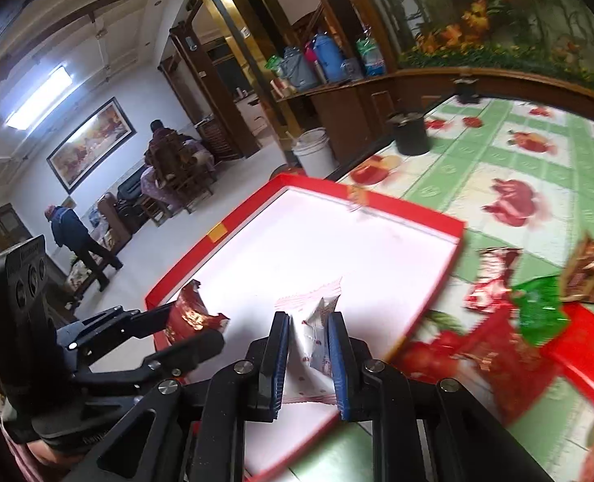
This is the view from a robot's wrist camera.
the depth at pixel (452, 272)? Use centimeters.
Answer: The camera is 18 cm from pixel (452, 272).
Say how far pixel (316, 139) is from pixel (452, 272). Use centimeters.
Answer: My estimate is 189 cm.
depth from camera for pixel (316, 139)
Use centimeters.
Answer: Somewhere near 187 cm.
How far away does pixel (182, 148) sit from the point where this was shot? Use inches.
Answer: Depth: 107 in.
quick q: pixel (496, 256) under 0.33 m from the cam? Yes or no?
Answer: Yes.
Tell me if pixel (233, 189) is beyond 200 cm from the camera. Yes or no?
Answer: Yes.
